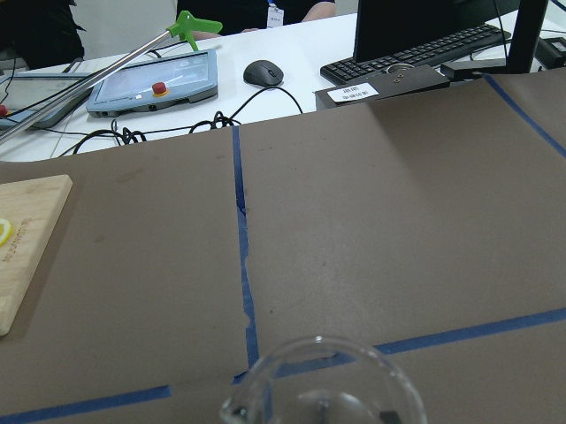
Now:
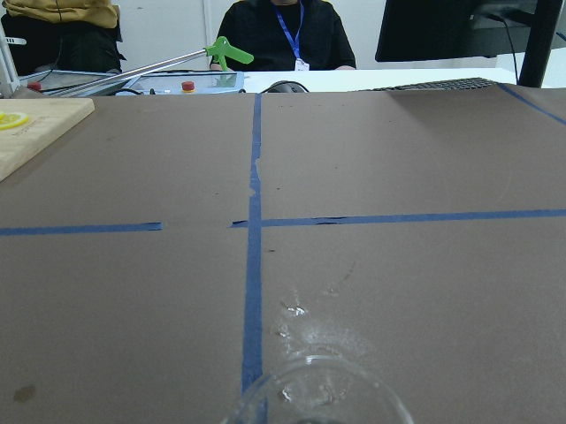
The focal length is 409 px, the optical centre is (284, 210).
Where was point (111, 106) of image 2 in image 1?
[89, 172]
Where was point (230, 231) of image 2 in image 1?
[234, 391]
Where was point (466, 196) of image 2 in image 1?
[451, 301]
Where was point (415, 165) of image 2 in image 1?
[401, 250]
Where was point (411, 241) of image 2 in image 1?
[400, 386]
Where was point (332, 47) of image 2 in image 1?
out of view
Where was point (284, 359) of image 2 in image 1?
out of view
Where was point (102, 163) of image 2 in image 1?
[97, 287]
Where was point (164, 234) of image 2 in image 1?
[174, 403]
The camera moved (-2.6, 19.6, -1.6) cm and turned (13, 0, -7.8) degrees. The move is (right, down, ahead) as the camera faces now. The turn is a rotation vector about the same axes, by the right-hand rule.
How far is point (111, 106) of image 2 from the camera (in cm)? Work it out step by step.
Same point in image 1: (89, 172)
Lens distortion: small
Without the rotation = (89, 172) rotated by (-13, 0, 7.8) degrees = (90, 239)
Disparity in y = 239 − 106 = 133 px
Pixels from centre = 239 − 210 = 29 px
Depth = (focal length × move down − pixels from centre × move ahead) ÷ disparity = (409 × 19.6 − 29 × (-1.6)) ÷ 133 = (8016.4 − (-46.4)) ÷ 133 = 8062.8 ÷ 133 = 60.6 cm
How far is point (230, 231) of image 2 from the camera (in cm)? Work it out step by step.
Same point in image 1: (234, 391)
Lens distortion: small
Without the rotation = (234, 391) rotated by (-13, 0, 7.8) degrees = (193, 506)
Disparity in y = 506 − 231 = 275 px
Pixels from centre = 506 − 210 = 296 px
Depth = (focal length × move down − pixels from centre × move ahead) ÷ disparity = (409 × 19.6 − 296 × (-1.6)) ÷ 275 = (8016.4 − (-473.6)) ÷ 275 = 8490 ÷ 275 = 30.9 cm
